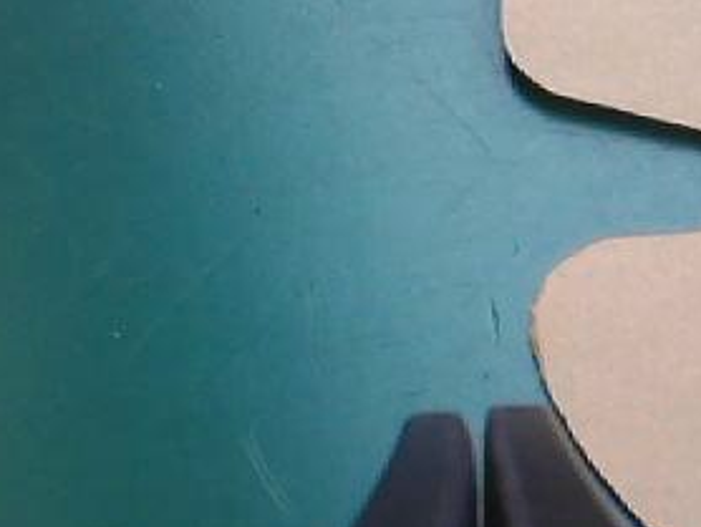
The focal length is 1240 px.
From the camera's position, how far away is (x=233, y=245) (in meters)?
0.270

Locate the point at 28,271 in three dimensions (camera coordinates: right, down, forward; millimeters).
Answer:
(-68, 1, 275)

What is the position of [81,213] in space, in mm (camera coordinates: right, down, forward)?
(-58, -11, 279)

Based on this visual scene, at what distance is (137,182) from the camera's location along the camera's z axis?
0.281 metres

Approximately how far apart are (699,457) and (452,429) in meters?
0.134

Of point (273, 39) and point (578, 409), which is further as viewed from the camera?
point (273, 39)

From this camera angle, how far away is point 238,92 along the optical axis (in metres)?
0.288

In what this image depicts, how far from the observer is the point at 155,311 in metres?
0.266

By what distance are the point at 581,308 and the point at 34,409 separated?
11.1 centimetres

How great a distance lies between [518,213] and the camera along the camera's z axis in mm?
263

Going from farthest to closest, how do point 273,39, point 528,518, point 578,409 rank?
1. point 273,39
2. point 578,409
3. point 528,518

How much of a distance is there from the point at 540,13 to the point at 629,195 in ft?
0.169

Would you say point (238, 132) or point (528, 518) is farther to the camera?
point (238, 132)

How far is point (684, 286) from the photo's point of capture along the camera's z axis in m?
0.248

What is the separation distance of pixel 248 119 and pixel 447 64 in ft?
0.154

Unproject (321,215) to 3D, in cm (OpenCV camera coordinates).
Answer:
(-0.6, -1.0, 27.0)

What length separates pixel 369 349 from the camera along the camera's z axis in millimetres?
254

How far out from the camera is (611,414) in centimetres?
23.9

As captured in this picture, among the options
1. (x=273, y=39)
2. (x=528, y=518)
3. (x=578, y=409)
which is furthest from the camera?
(x=273, y=39)

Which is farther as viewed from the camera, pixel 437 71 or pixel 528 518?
pixel 437 71

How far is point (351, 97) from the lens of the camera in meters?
0.283

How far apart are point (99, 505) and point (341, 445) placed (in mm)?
47

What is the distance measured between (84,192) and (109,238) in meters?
0.014
